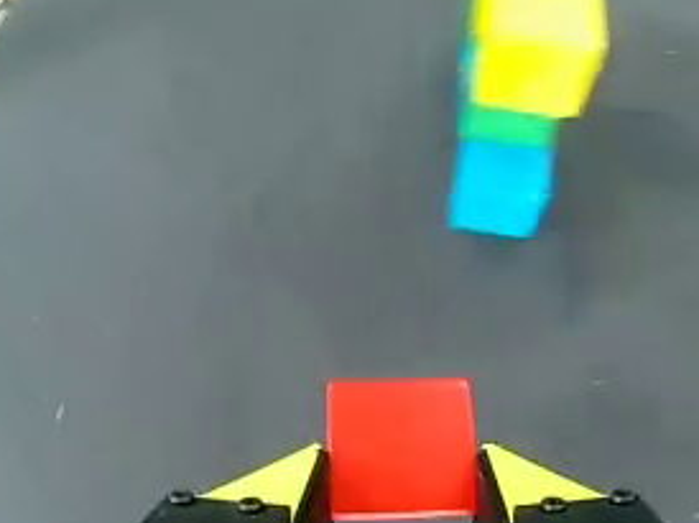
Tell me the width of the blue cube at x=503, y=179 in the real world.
3.4 centimetres
